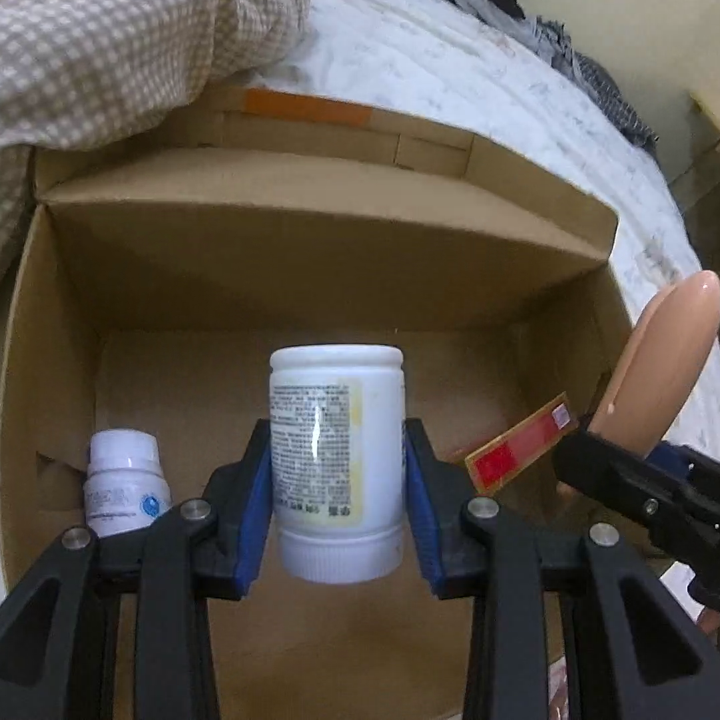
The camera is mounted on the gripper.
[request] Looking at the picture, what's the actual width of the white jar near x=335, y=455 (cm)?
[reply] 3.3
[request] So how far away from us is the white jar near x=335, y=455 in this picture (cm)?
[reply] 8.9
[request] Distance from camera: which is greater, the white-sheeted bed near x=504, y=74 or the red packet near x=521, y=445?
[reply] white-sheeted bed
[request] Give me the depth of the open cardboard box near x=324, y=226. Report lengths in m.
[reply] 0.151
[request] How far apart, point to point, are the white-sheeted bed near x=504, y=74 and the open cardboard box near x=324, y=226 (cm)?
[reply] 59.2
